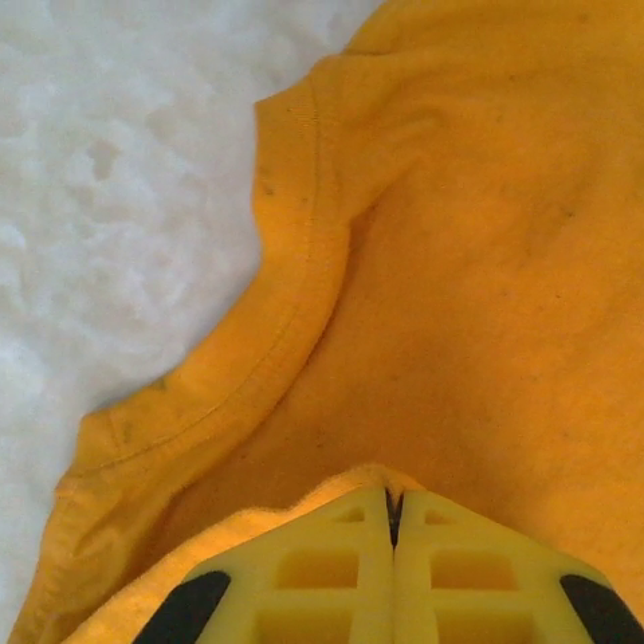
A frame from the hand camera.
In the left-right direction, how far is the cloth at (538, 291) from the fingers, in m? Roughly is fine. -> 0.05 meters to the right to line up with the cloth at (538, 291).
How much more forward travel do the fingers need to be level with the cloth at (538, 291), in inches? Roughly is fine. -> It's 4 inches.
